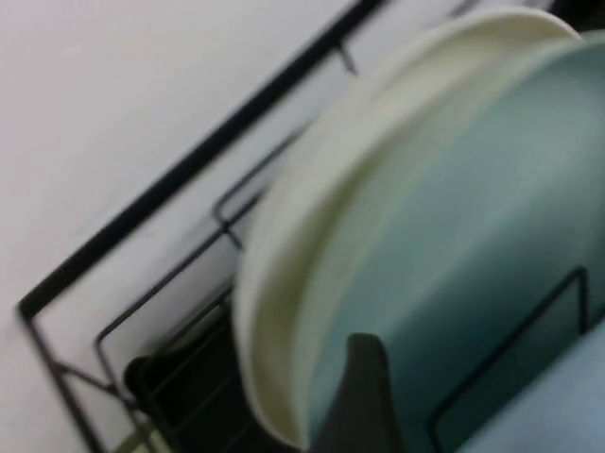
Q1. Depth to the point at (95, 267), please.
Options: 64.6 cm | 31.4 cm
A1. 31.4 cm

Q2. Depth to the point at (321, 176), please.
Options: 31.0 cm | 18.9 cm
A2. 18.9 cm

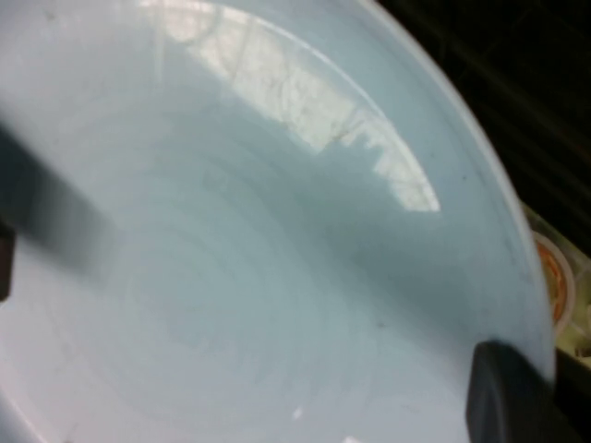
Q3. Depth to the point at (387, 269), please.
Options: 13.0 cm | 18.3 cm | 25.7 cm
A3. 13.0 cm

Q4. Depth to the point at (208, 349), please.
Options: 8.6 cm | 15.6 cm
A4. 15.6 cm

